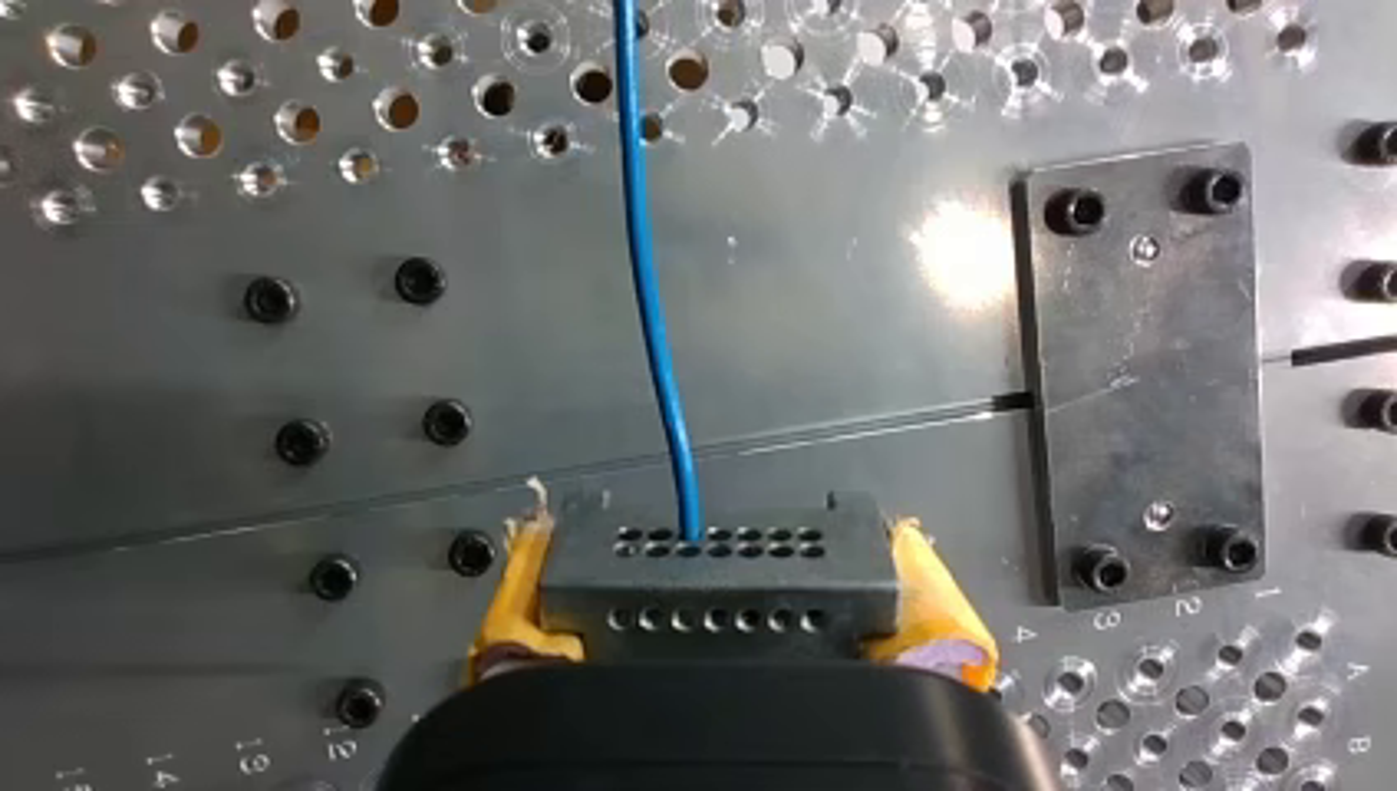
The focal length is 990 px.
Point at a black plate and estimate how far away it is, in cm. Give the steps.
Pixel: (1144, 374)
Opposite edges: (1130, 157), (1158, 595)
Size in pixels = sqrt((1158 - 1130)^2 + (595 - 157)^2) = 439 px
Physical size: about 9.9 cm
Distance from the camera = focal length * physical size / size in pixels = 990 * 9.9 / 439 = 22.3 cm
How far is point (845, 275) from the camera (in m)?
0.22
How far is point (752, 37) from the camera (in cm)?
20.6
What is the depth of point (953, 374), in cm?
22.3
